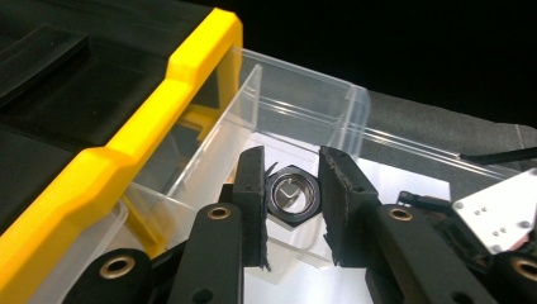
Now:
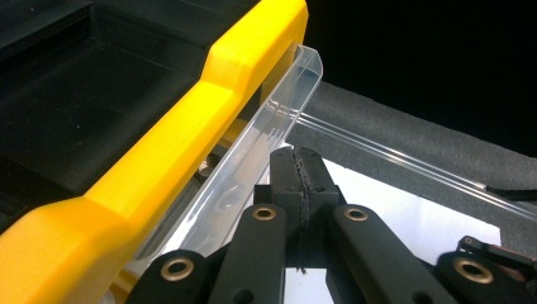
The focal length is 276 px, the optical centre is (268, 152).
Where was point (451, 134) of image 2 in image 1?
[425, 109]
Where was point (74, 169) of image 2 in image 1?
[97, 134]
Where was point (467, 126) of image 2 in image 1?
[438, 99]
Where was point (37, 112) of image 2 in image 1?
[68, 106]
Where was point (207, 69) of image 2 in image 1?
[169, 71]
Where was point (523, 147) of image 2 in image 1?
[489, 114]
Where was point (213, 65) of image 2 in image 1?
[172, 68]
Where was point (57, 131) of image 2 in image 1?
[82, 116]
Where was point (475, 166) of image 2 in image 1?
[449, 137]
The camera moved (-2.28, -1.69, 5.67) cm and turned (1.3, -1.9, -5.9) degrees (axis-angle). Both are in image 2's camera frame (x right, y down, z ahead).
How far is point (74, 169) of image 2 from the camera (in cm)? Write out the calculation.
Same point in image 1: (97, 134)
Lens distortion: small
Without the rotation = (97, 134) rotated by (-1.3, 1.9, 5.9) degrees = (112, 124)
Parallax in y = 124 − 169 = -45 px
Pixels from centre = 124 − 152 = -28 px
Depth = (focal length × move down − pixels from centre × move ahead) / parallax = (276 × (-1.69) − (-28) × 5.67) / (-45) = (-466.44 − (-158.76)) / (-45) = -307.68 / (-45) = 6.8 cm
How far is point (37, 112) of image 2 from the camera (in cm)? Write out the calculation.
Same point in image 1: (68, 106)
Lens distortion: small
Without the rotation = (68, 106) rotated by (-1.3, 1.9, 5.9) degrees = (88, 94)
Parallax in x = 88 − 37 = 51 px
Pixels from centre = 88 − 268 = -180 px
Depth = (focal length × move right − pixels from centre × move ahead) / parallax = (276 × (-2.28) − (-180) × 5.67) / 51 = (-629.28 − (-1020.6)) / 51 = 391.32 / 51 = 7.7 cm
